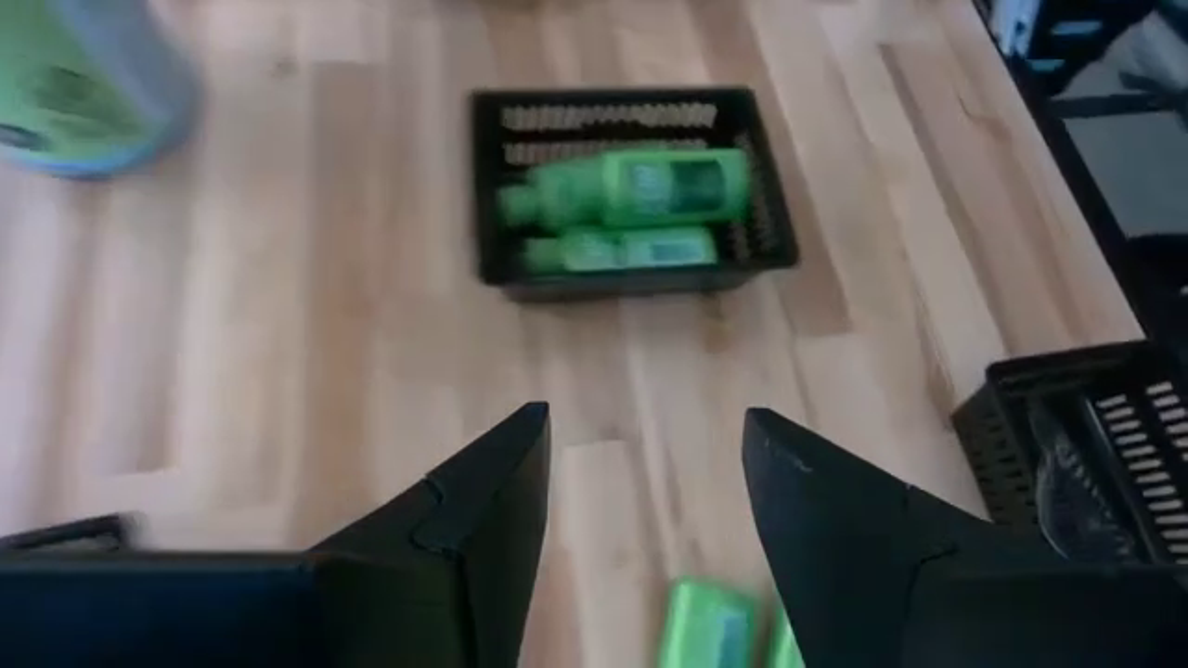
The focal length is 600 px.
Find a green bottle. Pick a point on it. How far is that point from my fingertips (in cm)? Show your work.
Where the fingertips would meet: pixel (653, 444), depth: about 11.0 cm
Green bottle: pixel (624, 188), depth: about 31.6 cm
Forward = object depth - fingertip depth = 31.6 - 11.0 = 20.6 cm
Right of the fingertips: about 0.4 cm
Down from the fingertips: about -9.8 cm
Distance = sqrt(forward^2 + right^2 + down^2) = sqrt(20.6^2 + 0.4^2 + (-9.8)^2) = 22.8 cm
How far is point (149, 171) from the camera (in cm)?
33.6
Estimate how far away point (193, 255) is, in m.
0.319
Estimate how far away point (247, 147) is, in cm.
34.8
